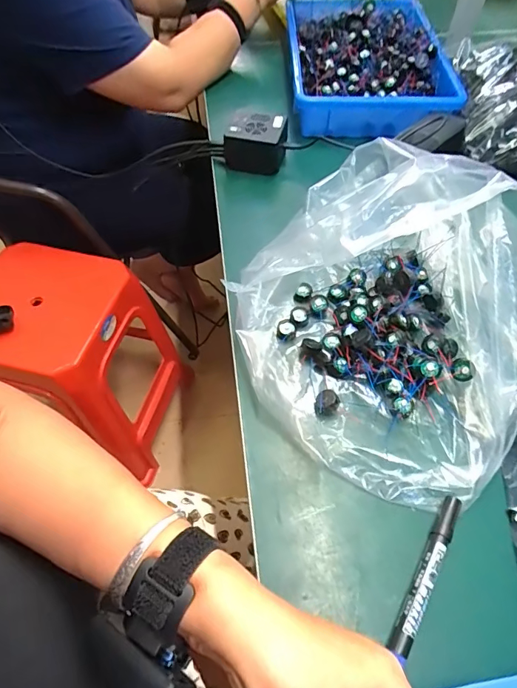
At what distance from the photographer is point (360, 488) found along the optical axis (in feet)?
1.190

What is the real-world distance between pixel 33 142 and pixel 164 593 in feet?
3.078

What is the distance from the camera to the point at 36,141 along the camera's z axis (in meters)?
0.880

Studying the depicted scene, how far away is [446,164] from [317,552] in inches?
12.51

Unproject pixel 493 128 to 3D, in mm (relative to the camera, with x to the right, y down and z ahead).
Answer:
(314, -285, 581)

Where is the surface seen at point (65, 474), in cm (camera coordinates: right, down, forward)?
(-11.6, 7.9, 25.3)

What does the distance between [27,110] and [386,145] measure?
0.688 m

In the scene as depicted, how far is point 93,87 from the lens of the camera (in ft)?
2.555

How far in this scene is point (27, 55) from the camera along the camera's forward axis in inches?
27.58

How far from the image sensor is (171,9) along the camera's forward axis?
1.147m

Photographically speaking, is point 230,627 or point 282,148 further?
point 282,148

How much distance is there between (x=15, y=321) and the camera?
857 millimetres

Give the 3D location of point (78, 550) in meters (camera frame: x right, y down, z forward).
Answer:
(-0.104, 0.120, 0.241)

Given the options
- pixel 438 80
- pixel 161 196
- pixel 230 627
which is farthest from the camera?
pixel 161 196

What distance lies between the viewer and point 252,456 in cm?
38.1

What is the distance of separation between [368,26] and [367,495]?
79.9 centimetres

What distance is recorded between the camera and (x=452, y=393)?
0.412m

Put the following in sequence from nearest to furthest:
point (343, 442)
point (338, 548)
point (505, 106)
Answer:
1. point (338, 548)
2. point (343, 442)
3. point (505, 106)

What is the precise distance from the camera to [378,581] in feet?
1.058

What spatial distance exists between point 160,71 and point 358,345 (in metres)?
0.650

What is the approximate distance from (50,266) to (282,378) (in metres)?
0.692

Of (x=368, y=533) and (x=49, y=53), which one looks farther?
(x=49, y=53)
